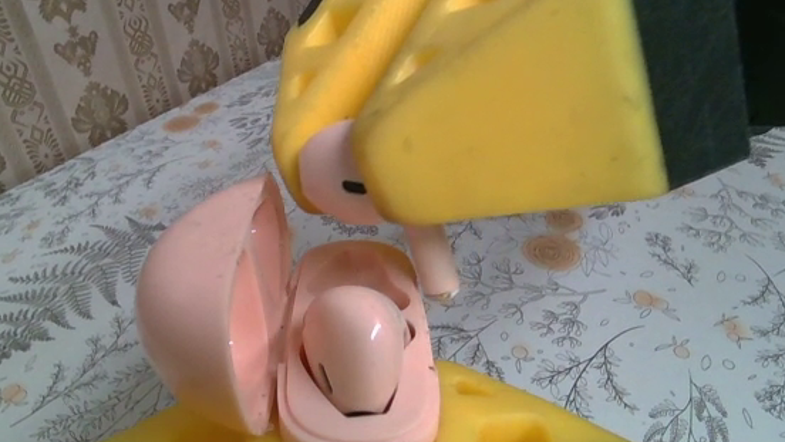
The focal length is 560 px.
Query: After swapping the positions of the lid and the earbud at (356, 329) in an editor, which side of the lid is the earbud at (356, 329) on, left or right?
Result: Left
Query: Project the centers of the lid and the earbud at (356, 329) onto the image's horizontal axis. Which end of the resulting interval, right or left, comes from the earbud at (356, 329)?
Result: Right
Query: Does the part of the pink charging case at (222, 303) fall inside the right half of the frame?
Result: No
Query: After a vertical flip of this frame, where would the pink charging case at (222, 303) appear: left or right?
Result: Left
